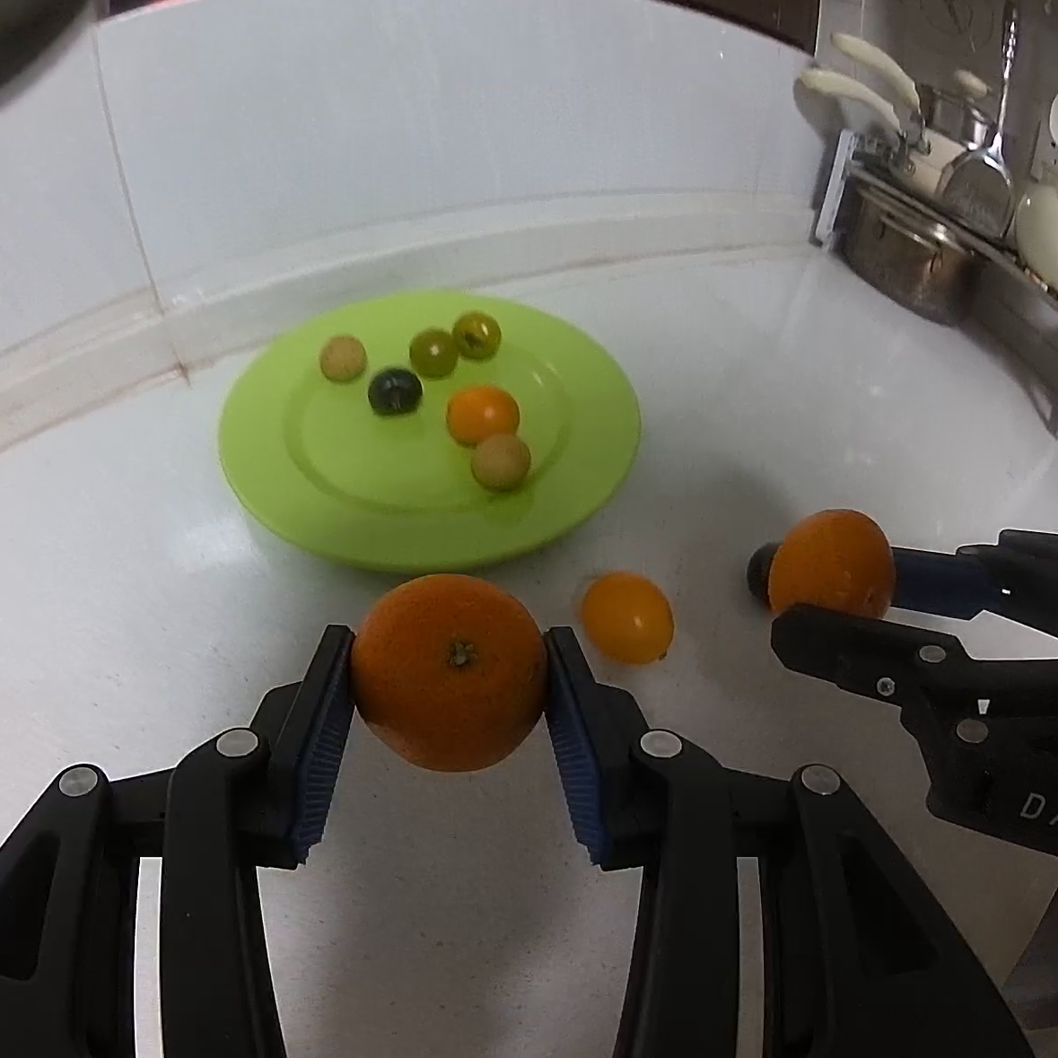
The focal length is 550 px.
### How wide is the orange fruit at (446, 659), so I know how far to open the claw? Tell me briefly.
38 millimetres wide.

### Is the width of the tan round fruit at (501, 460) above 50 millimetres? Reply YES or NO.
NO

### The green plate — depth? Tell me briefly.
Somewhere near 255 millimetres.

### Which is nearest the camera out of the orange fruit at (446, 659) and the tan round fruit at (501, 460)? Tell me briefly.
The orange fruit is closer to the camera.

